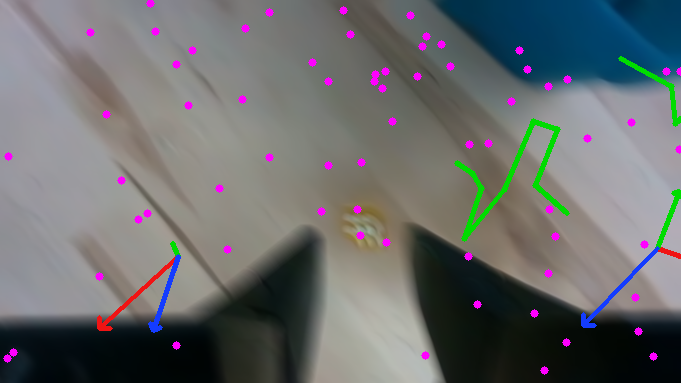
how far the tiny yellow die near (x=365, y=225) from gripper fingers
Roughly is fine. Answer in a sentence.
That's about 28 millimetres.
